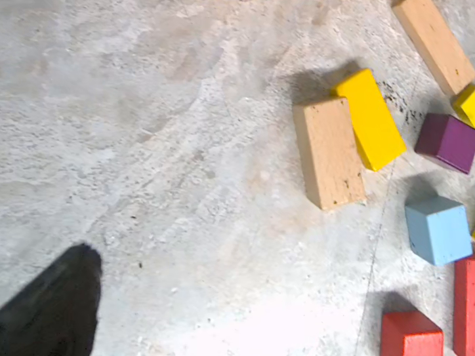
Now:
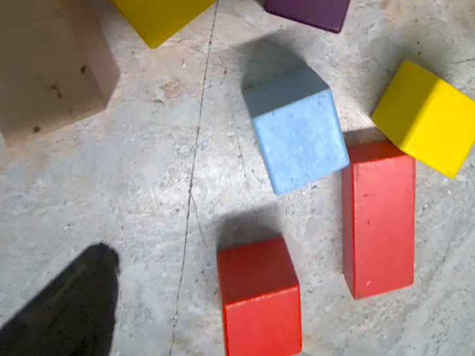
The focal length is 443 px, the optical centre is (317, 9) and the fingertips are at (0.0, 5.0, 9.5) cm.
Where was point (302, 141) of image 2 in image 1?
[450, 233]
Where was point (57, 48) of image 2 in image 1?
[351, 162]
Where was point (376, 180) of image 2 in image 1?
out of view
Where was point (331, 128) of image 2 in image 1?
[464, 228]
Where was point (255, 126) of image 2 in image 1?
[424, 223]
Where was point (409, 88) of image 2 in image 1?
out of view
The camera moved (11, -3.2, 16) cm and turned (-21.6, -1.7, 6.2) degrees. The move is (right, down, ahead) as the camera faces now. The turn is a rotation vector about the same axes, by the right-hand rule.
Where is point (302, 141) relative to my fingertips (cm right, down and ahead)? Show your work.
Match in image 1: (450, 233)
Lens distortion: small
Corrected for the turn = (450, 233) rotated by (21.6, 1.7, -6.2) degrees = (463, 37)
Disparity in x = 463 - 302 = 161 px
Pixels from centre = 463 - 317 = 146 px
Depth = (focal length * move right - pixels from centre * move ahead) / disparity = (443 * 11 - 146 * 16) / 161 = (4873 - 2336) / 161 = 2537 / 161 = 15.8 cm
Right of the camera ~ -0.5 cm
Down from the camera ~ 4.4 cm
From the fingertips = (right, down, depth) - fingertips = (-0.5, 4.4, 15.8) - (0.0, 5.0, 9.5) = (-0.5, -0.6, 6.3) cm
Would the fingertips close on that exact spot? no
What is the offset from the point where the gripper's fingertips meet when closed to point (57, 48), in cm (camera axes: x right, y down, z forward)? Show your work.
Match in image 1: (351, 162)
Lens distortion: small
Corrected for the turn = (351, 162) rotated by (21.6, 1.7, -6.2) degrees = (369, -15)
Disparity in x = 369 - 57 = 312 px
Pixels from centre = 369 - 317 = 52 px
Depth = (focal length * move right - pixels from centre * move ahead) / disparity = (443 * 11 - 52 * 16) / 312 = (4873 - 832) / 312 = 4041 / 312 = 13.0 cm
Right of the camera = (x - centre x) * depth / focal length = (57 - 317) * 13.0 / 443 = -7.6 cm
Down from the camera = (y - centre y) * depth / focal length = (48 - 9) * 13.0 / 443 = 1.1 cm
From the fingertips = (right, down, depth) - fingertips = (-7.6, 1.1, 13.0) - (0.0, 5.0, 9.5) = (-7.6, -3.9, 3.5) cm
Would the fingertips close on that exact spot? no
